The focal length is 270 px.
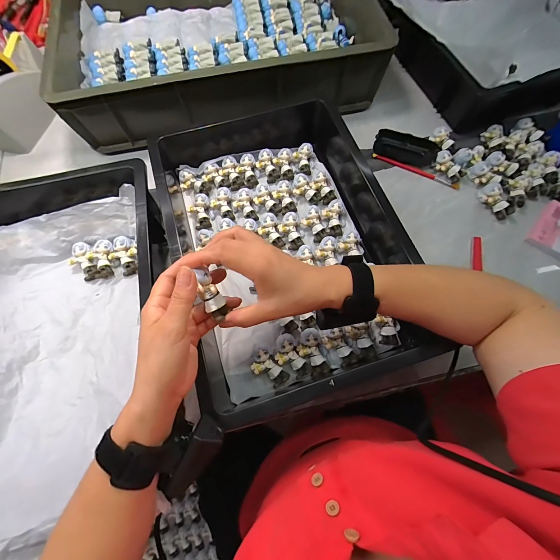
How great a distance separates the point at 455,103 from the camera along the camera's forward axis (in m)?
0.467

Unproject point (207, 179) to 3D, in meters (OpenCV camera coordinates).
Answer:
(-0.127, -0.174, 0.461)

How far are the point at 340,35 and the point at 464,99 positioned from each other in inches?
11.01

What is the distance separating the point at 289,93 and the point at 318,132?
8.6 cm

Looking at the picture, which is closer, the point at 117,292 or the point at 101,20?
the point at 117,292

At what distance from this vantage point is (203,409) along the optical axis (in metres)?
0.276

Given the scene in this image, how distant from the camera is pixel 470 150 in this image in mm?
455

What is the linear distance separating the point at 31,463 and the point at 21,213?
368 mm

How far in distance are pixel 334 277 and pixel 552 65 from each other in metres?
0.685

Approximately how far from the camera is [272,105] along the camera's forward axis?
1.575 ft

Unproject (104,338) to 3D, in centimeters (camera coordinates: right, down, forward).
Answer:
(-23.8, 7.9, 36.1)

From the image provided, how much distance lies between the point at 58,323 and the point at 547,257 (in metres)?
0.707

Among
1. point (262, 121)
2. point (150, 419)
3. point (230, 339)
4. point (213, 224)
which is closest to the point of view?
point (150, 419)

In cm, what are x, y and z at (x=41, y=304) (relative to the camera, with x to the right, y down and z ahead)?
(-35.2, 3.6, 39.0)

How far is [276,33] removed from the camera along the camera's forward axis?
1.762 ft

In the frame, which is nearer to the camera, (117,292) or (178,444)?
(178,444)

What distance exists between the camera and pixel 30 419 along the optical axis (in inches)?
13.06

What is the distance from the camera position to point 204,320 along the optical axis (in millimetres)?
286

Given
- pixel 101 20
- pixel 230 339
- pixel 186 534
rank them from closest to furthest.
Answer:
pixel 230 339
pixel 101 20
pixel 186 534

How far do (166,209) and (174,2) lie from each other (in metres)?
0.580

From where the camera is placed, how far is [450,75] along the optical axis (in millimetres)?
443

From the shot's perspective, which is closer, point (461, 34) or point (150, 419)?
point (150, 419)

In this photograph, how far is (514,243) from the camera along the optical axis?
402 millimetres
